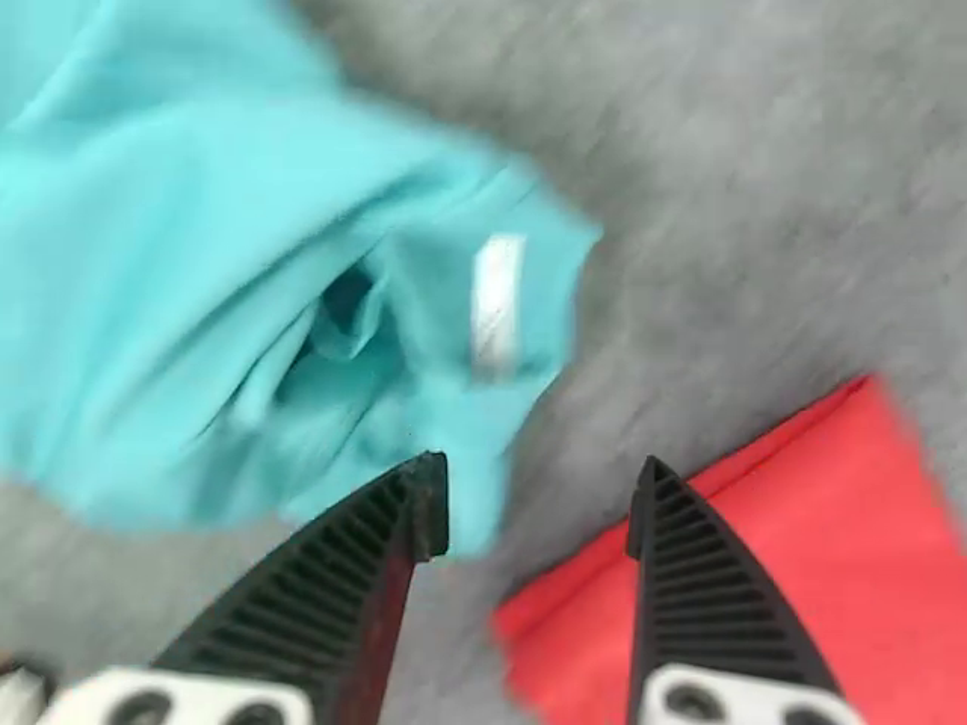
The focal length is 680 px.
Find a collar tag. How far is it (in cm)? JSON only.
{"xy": [494, 299], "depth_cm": 21.1}
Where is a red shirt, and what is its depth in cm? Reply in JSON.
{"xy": [868, 562], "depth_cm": 24.7}
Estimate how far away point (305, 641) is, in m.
0.085
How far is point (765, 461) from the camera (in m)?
0.238
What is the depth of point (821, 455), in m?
0.234
